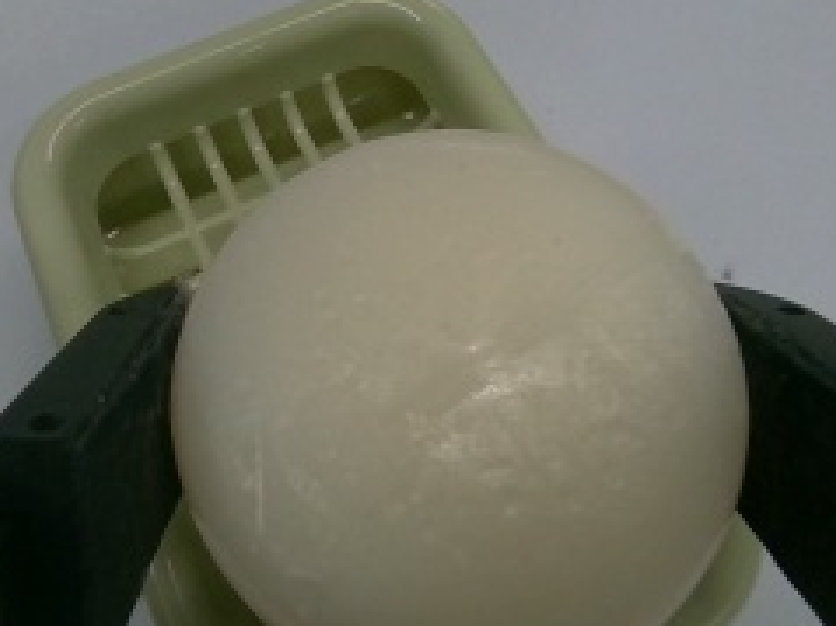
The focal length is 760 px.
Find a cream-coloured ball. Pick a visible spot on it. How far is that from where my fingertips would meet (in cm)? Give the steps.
Where the fingertips would meet: pixel (428, 341), depth ≈ 11.4 cm
Cream-coloured ball: pixel (459, 375), depth ≈ 7.2 cm
Ahead = object depth - fingertip depth = 7.2 - 11.4 = -4.2 cm
Right of the fingertips ≈ 0.0 cm
Down from the fingertips ≈ 0.1 cm
Straight-line distance = √(ahead² + right² + down²) = √((-4.2)² + 0.0² + 0.1²) = 4.2 cm
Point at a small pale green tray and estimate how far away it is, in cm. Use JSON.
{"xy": [176, 141], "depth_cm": 14.2}
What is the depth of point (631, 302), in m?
0.077
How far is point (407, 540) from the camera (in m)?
0.070
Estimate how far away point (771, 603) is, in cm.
13.1
